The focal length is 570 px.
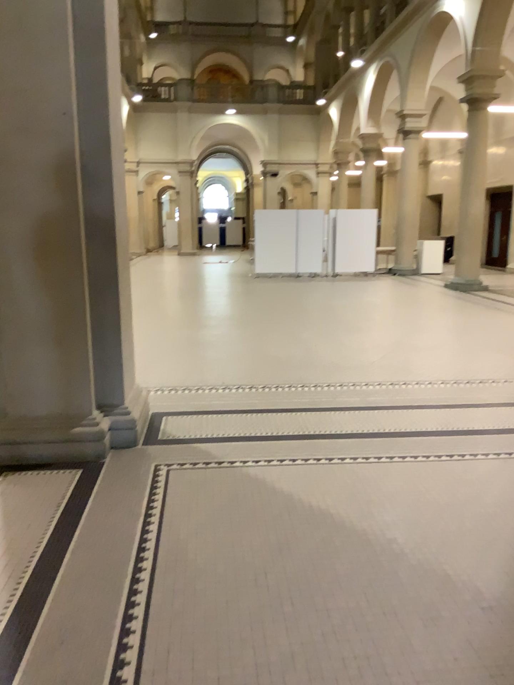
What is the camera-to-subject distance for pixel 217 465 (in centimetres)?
362

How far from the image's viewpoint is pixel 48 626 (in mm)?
2146

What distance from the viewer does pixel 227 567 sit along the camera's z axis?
8.28ft

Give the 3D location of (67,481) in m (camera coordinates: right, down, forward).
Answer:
(-1.13, 0.88, 3.40)

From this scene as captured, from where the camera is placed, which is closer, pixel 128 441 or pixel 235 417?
pixel 128 441

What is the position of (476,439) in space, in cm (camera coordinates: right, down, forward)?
(157, 74, 405)

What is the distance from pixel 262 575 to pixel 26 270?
231cm

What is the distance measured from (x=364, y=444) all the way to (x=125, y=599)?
2130 millimetres

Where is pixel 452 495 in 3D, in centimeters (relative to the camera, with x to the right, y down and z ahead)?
(111, 91, 322)

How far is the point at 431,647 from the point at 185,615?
0.93 m

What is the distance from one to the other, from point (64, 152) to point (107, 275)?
2.64 ft

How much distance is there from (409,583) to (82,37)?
351cm

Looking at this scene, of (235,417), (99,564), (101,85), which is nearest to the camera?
(99,564)

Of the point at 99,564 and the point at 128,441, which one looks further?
the point at 128,441

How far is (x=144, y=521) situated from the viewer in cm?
291

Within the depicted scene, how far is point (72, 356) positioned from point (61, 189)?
3.42 feet

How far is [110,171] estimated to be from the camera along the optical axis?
3662 mm

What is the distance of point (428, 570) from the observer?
8.24 feet

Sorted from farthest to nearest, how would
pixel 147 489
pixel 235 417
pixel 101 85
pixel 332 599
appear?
1. pixel 235 417
2. pixel 101 85
3. pixel 147 489
4. pixel 332 599

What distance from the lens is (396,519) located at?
2.96 meters

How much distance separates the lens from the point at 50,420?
370 centimetres

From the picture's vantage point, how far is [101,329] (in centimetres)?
385
